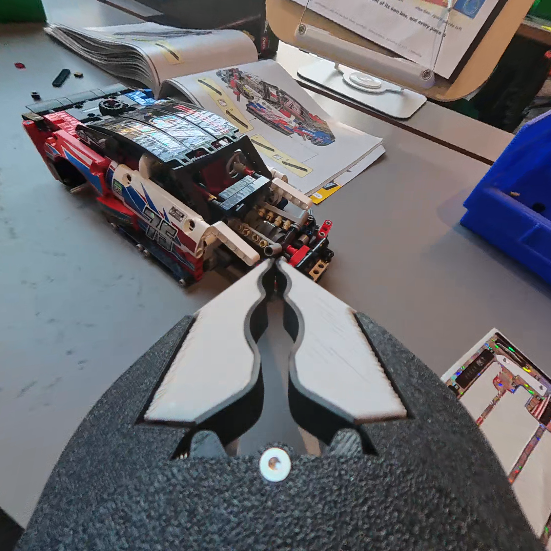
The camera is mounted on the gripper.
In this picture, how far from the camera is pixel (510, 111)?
Maybe 140.9 cm.
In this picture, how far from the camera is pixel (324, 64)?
Maybe 57.3 cm.
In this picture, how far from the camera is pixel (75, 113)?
Maybe 23.4 cm.
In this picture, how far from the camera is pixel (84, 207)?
Maybe 24.1 cm.
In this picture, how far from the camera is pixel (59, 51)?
Maybe 41.8 cm.
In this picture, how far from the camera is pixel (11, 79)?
Maybe 34.8 cm.
